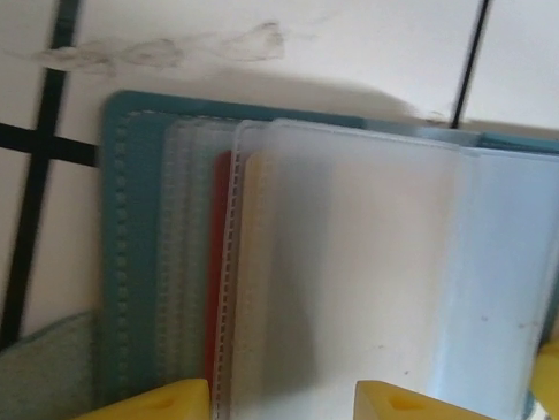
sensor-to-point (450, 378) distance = 12.9 centimetres
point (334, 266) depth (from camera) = 10.0 centimetres
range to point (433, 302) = 12.0 centimetres
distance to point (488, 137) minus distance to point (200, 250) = 4.0 centimetres
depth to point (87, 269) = 8.5 centimetres
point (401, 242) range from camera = 11.0 centimetres
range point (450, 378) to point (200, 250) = 8.7 centimetres
